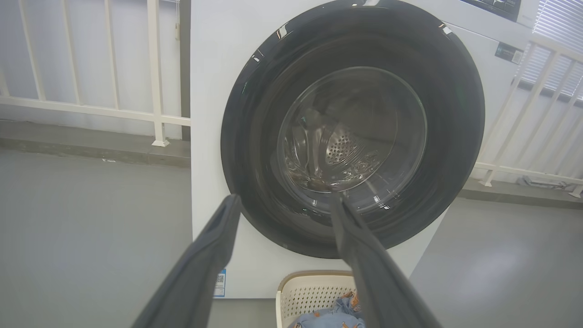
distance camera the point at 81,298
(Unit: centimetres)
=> 51
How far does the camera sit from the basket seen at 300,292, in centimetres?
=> 54
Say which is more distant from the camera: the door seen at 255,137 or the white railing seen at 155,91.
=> white railing
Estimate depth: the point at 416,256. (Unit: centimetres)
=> 58
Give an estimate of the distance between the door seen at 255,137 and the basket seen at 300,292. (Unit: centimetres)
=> 40
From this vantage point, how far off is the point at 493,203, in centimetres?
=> 141
